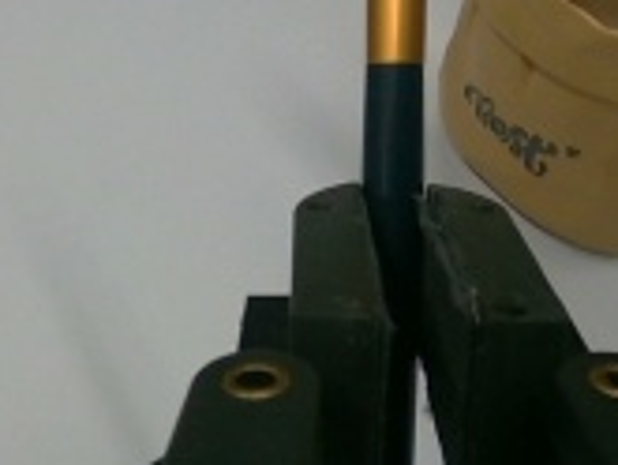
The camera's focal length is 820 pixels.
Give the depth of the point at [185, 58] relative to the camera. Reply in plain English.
Along the camera's viewing axis, the point at [185, 58] is 11.3in out.

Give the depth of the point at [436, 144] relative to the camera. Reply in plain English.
Along the camera's viewing axis, the point at [436, 144] is 10.0in out.

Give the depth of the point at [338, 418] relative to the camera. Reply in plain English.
Along the camera's viewing axis, the point at [338, 418] is 2.9in out.

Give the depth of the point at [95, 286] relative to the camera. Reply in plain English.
Along the camera's viewing axis, the point at [95, 286] is 9.1in out.

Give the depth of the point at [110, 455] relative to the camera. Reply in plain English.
Along the camera's viewing axis, the point at [110, 455] is 7.9in out.

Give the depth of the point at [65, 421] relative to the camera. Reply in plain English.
Along the camera's viewing axis, the point at [65, 421] is 8.1in out.

